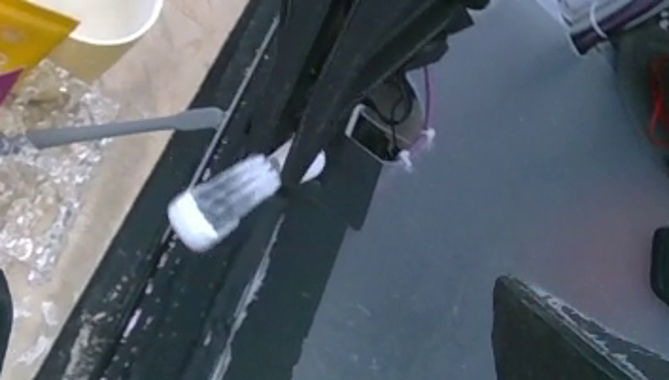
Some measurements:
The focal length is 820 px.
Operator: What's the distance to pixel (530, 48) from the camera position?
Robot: 81.2 centimeters
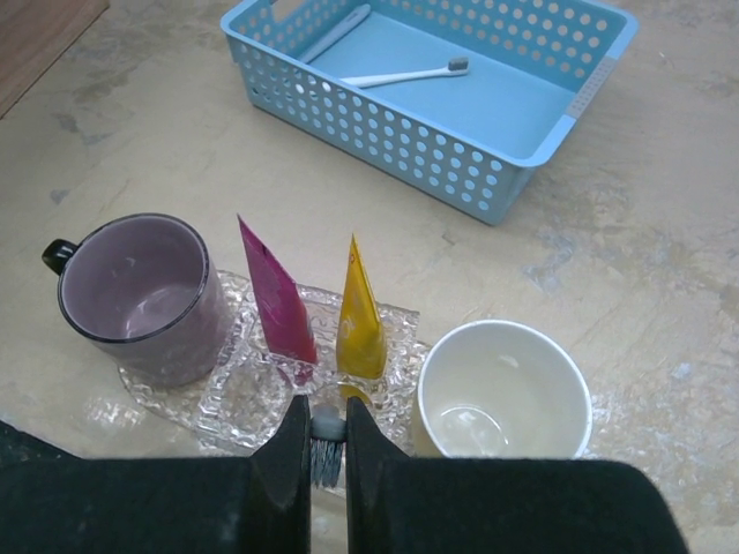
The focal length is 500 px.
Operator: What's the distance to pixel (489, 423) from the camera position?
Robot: 32.3 centimeters
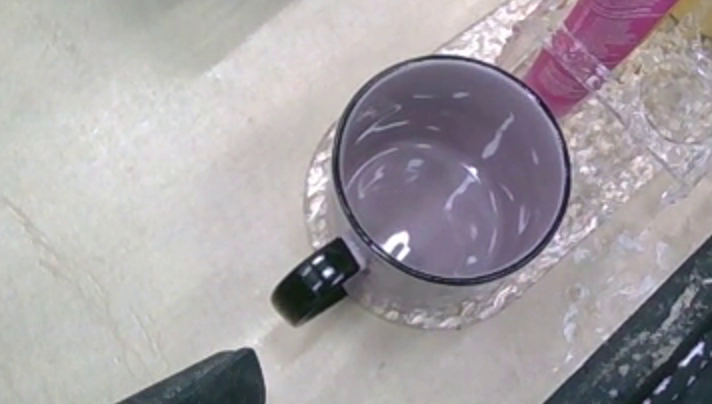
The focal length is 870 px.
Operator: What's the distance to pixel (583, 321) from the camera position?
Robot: 40.3 centimeters
